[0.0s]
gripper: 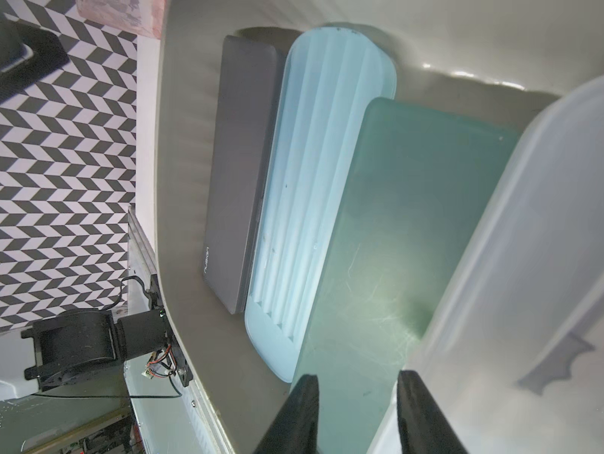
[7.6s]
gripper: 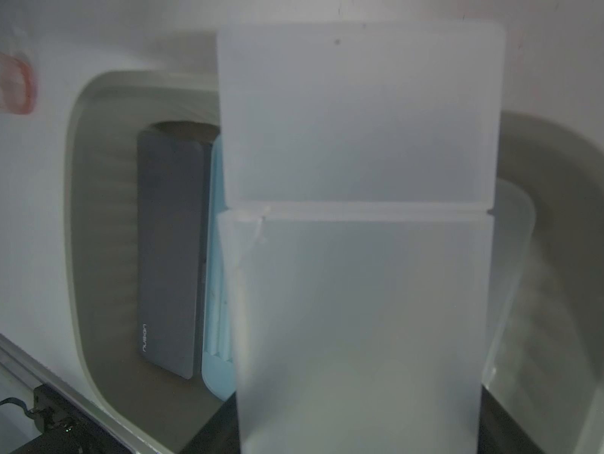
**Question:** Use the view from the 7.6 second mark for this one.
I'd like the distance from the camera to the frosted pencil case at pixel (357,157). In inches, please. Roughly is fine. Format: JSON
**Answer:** {"answer_in": 2}

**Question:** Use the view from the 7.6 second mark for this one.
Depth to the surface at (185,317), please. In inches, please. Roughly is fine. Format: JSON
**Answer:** {"answer_in": 9}

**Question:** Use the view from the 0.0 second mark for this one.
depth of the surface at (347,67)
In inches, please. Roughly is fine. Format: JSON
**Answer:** {"answer_in": 5}

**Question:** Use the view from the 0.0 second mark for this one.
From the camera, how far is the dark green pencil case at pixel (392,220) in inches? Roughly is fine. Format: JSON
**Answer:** {"answer_in": 4}

